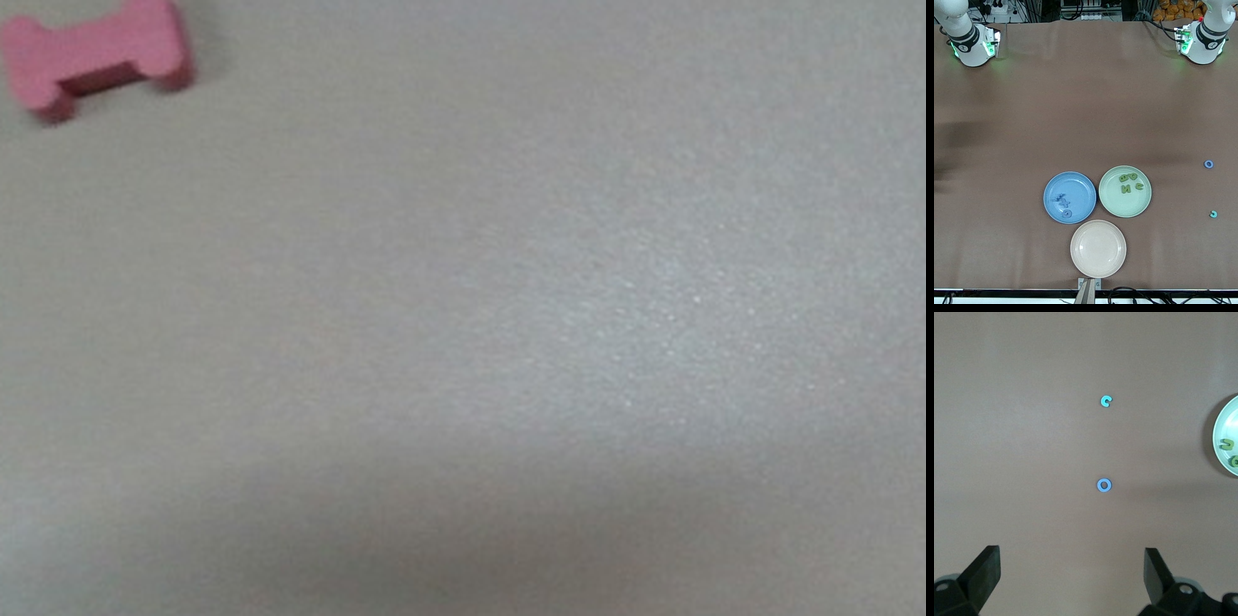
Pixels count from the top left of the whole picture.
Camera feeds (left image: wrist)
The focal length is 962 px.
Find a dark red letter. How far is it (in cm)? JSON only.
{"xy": [95, 51], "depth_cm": 17.3}
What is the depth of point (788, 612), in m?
0.19
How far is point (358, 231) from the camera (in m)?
0.18
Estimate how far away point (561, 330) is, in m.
0.18
